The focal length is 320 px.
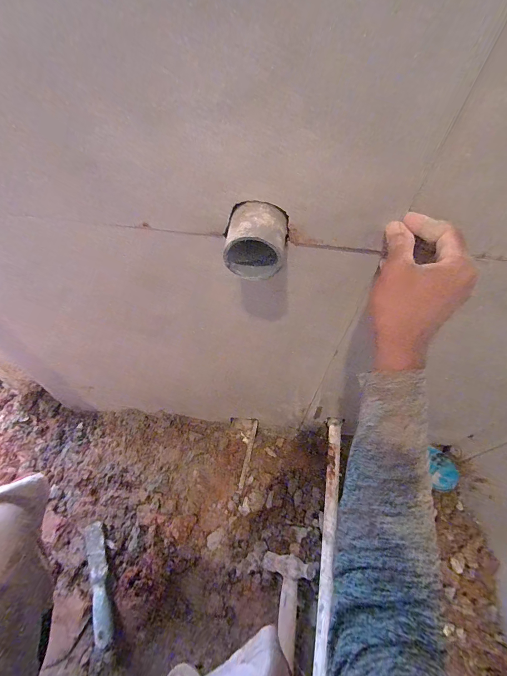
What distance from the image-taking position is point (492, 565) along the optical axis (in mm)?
646

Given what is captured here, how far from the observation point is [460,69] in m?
0.231

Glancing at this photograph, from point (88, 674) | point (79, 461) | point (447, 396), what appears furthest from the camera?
point (447, 396)

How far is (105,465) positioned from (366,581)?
1.981 feet

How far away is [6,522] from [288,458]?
559 millimetres

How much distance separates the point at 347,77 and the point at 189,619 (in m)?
0.832

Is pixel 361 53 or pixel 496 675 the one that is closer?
pixel 361 53

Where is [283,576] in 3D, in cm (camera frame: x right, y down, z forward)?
(5.7, 45.9, 61.1)

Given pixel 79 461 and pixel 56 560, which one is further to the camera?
pixel 79 461

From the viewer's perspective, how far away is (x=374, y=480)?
0.928 ft

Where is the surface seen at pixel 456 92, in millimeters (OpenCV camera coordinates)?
(153, -186, 239)

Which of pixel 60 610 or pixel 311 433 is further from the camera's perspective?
pixel 311 433

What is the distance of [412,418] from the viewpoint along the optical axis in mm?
272

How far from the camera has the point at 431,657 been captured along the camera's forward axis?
0.234 metres

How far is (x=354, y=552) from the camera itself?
286mm

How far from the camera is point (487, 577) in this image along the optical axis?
63.5cm

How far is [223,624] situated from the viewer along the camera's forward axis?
0.602 meters

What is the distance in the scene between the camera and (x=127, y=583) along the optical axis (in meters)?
0.592

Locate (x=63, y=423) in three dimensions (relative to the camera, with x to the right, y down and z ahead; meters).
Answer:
(-0.475, 0.213, 0.792)

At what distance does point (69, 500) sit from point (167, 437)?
226 millimetres

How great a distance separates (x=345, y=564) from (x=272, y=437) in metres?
0.522

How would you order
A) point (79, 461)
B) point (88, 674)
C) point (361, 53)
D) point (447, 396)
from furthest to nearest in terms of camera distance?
1. point (447, 396)
2. point (79, 461)
3. point (88, 674)
4. point (361, 53)

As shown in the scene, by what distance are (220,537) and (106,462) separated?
0.971 ft
